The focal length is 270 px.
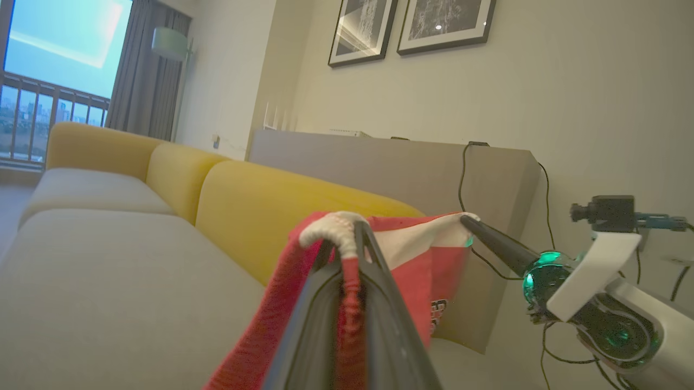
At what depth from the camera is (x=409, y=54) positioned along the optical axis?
1247 mm

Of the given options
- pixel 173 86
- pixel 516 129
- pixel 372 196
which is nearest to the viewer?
pixel 372 196

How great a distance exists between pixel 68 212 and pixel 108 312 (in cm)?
75.6

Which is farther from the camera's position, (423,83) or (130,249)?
(423,83)

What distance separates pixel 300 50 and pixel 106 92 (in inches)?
96.07

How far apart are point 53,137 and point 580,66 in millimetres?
3071

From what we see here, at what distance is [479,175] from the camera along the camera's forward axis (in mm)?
767

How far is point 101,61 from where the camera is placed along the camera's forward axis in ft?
8.658

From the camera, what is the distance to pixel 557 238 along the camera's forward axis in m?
0.820

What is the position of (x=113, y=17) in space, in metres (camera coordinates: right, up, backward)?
(-2.476, 2.002, -2.621)

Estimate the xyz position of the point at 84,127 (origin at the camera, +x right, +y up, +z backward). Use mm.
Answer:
(-2030, 611, -1939)

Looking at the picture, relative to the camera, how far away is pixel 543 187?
2.821 feet

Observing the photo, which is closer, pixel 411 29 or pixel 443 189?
pixel 443 189

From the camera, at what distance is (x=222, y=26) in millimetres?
2294

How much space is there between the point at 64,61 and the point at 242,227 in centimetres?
322.4

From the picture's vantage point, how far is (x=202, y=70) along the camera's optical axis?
2.487 meters

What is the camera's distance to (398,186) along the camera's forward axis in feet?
3.084

